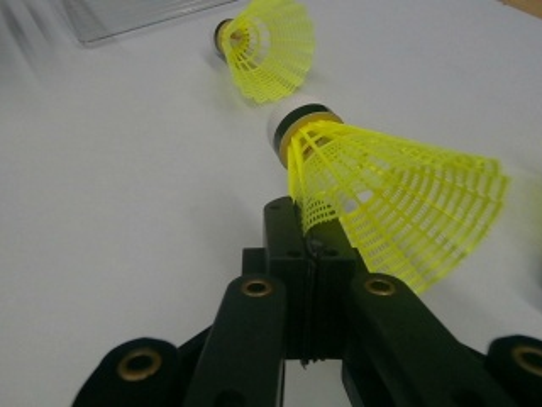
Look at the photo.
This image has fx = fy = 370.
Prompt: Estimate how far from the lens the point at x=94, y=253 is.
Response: 17.4cm.

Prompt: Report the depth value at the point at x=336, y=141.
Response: 11.0cm.

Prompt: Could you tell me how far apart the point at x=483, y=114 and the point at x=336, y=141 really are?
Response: 19.0cm.

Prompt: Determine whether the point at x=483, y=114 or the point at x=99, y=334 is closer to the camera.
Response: The point at x=99, y=334.

